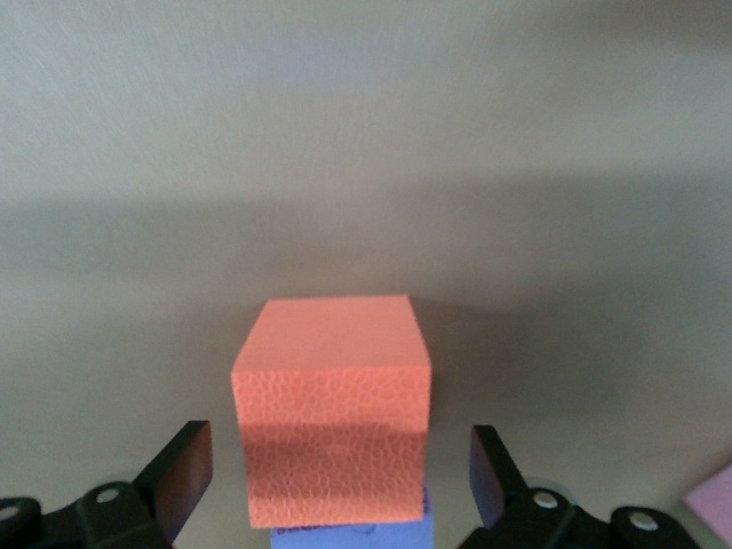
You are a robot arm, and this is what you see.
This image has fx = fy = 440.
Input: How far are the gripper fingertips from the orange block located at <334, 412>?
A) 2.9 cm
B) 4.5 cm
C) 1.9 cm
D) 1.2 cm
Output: B
